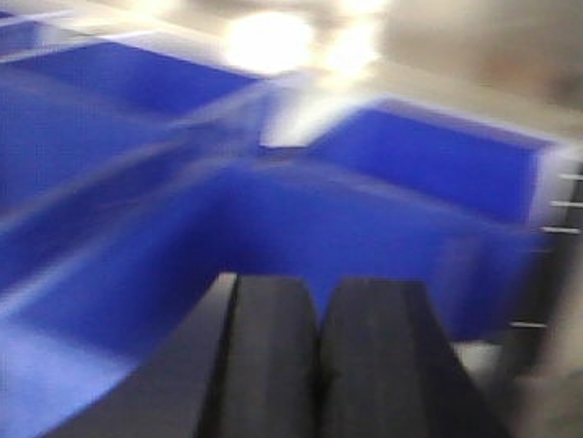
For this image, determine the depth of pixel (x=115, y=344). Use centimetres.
86.9 cm

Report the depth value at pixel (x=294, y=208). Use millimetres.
988 mm

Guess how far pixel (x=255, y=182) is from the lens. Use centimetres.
99.1 cm

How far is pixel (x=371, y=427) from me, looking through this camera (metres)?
0.086 m

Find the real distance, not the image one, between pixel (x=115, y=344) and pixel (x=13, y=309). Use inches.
7.1 in

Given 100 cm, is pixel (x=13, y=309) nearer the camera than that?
Yes

